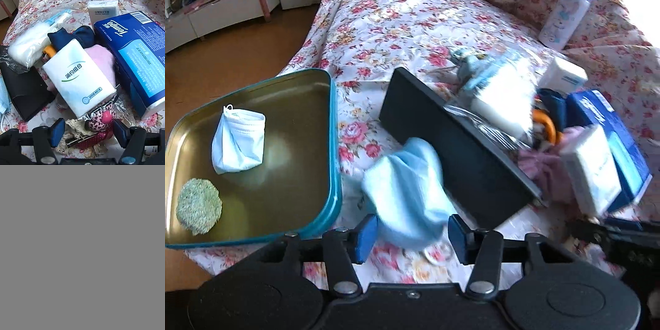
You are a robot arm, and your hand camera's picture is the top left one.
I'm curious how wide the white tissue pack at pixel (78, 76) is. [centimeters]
Probably around 5.0 centimeters.
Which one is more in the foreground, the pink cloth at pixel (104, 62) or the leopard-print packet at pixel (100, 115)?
the leopard-print packet
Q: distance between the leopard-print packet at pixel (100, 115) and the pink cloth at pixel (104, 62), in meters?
Somewhere around 0.071 meters.
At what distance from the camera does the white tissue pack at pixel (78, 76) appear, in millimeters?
It's 145 millimeters away.
